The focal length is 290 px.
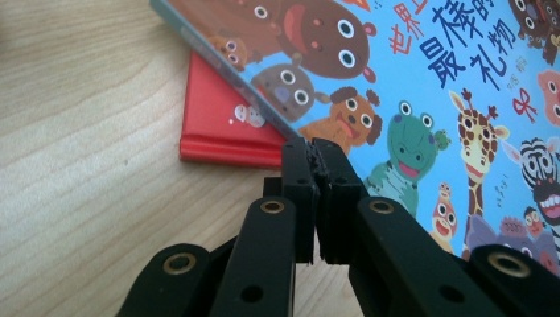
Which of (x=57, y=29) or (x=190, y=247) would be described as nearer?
(x=190, y=247)

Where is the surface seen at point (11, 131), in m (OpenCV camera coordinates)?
(-0.089, -0.009, 0.094)

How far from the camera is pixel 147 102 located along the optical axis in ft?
0.370

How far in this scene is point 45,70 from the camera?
0.332 ft

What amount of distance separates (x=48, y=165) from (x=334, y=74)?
11.4 cm

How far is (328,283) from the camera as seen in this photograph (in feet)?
0.414

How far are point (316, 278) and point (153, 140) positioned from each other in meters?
0.089

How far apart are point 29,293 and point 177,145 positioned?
6.4cm

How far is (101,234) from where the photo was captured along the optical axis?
9.7 cm

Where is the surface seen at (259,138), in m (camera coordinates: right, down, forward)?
(-0.008, -0.008, 0.116)

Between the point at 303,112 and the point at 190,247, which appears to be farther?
the point at 303,112

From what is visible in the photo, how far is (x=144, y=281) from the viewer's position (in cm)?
5.4

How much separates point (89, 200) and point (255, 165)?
6.0cm

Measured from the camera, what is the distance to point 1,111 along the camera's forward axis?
94 mm

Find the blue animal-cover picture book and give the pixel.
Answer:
[423, 99]

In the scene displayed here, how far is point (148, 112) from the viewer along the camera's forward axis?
11.2cm

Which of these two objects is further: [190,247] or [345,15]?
[345,15]

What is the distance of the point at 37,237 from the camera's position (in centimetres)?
9.1
